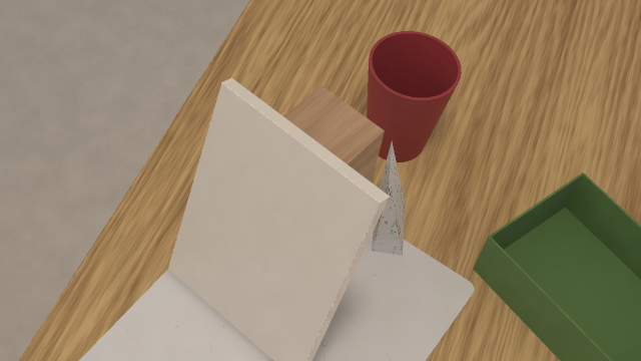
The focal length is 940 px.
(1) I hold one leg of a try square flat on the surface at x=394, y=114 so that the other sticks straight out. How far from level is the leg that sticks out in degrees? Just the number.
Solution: 7
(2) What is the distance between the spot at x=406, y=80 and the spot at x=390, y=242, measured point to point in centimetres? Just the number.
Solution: 16.6
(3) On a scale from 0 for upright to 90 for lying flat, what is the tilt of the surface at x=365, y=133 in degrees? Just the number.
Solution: 90
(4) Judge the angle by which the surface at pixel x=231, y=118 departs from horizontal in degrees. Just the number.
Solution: 73
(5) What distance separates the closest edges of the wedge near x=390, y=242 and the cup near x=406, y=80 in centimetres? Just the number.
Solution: 4.0
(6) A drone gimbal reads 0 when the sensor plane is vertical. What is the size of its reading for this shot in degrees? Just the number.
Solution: 54
